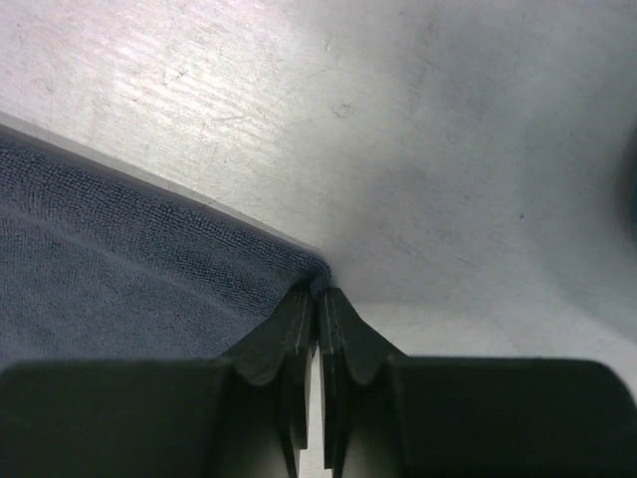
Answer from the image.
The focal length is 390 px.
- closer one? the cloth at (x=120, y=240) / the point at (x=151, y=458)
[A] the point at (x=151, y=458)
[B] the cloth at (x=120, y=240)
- [A]
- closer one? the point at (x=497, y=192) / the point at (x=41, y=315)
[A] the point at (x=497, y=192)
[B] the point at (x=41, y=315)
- [A]
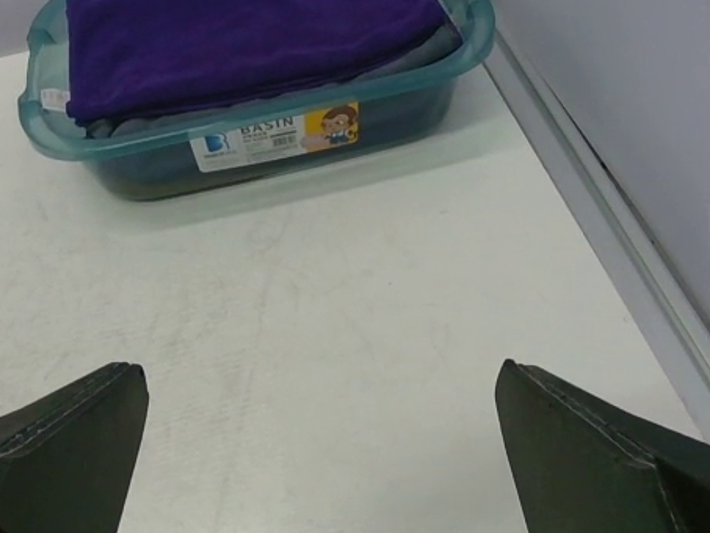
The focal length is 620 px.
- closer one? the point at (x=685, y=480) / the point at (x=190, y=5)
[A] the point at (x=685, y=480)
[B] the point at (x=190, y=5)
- [A]
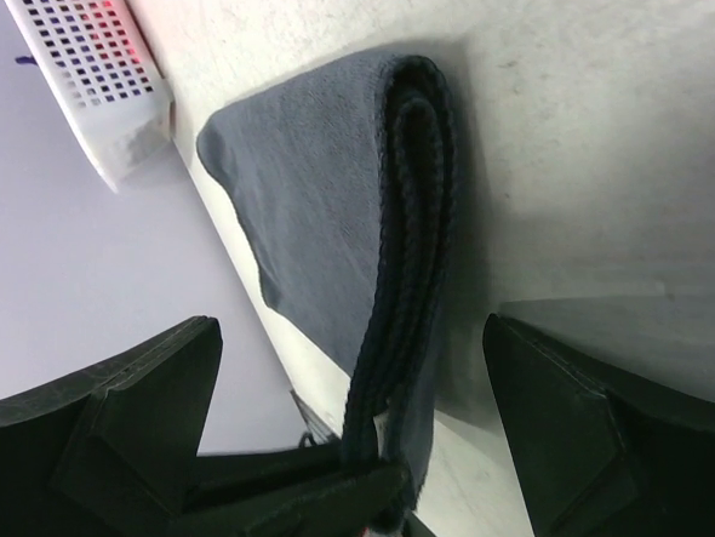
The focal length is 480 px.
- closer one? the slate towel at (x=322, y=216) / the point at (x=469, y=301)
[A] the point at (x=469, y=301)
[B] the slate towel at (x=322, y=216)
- [A]
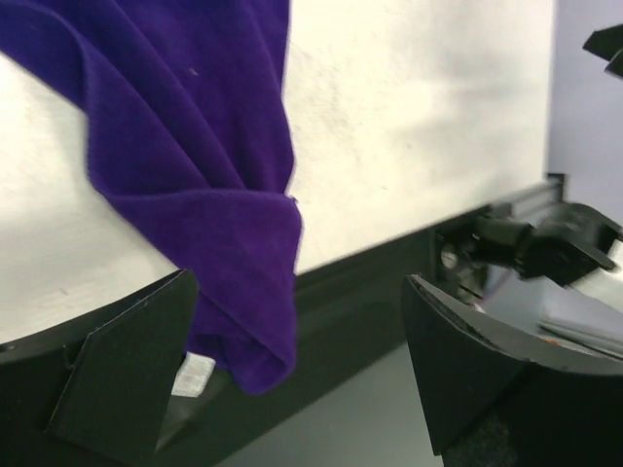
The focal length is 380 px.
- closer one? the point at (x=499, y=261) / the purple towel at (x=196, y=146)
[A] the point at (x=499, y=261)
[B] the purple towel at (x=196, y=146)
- [B]
